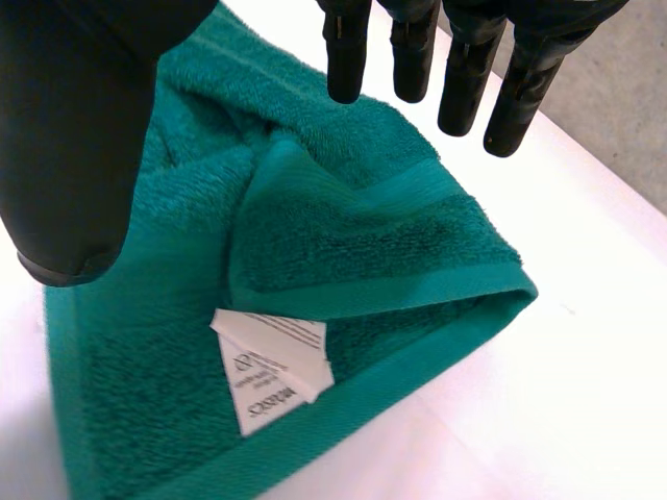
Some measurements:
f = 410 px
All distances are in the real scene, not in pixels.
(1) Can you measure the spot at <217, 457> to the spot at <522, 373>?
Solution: about 172 millimeters
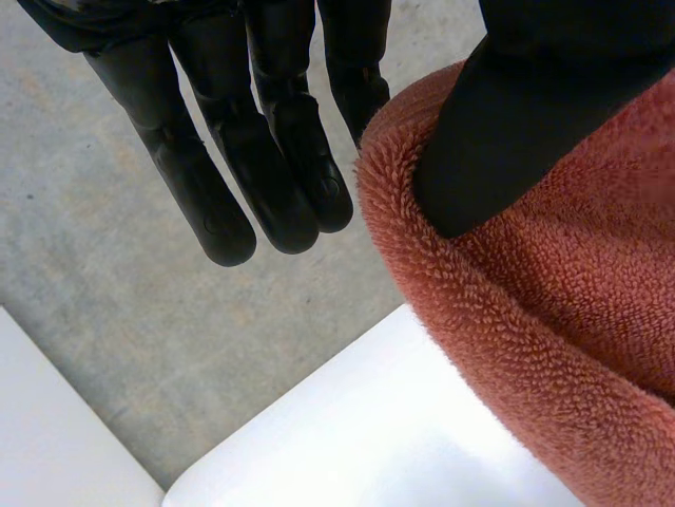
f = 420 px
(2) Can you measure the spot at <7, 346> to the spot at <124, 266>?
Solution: about 177 millimeters
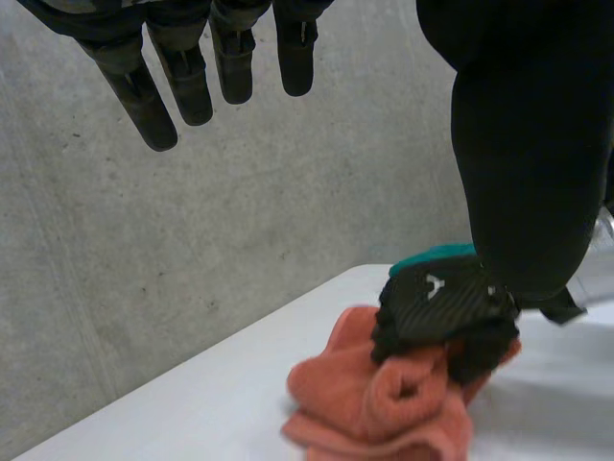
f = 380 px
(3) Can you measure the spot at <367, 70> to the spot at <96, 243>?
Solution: about 888 millimeters
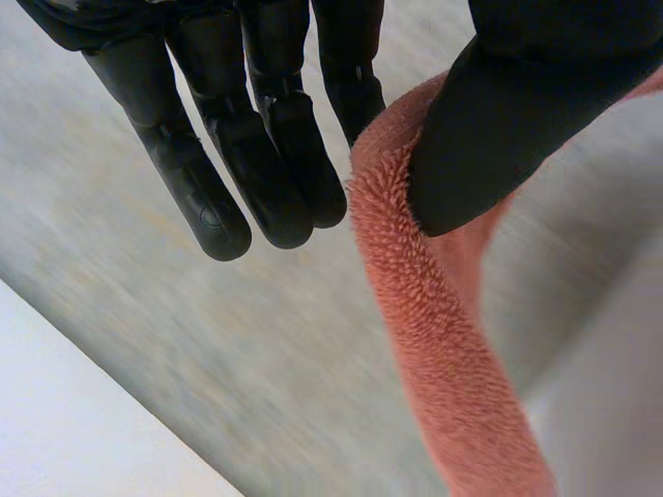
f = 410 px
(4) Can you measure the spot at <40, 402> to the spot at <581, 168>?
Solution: about 837 millimeters
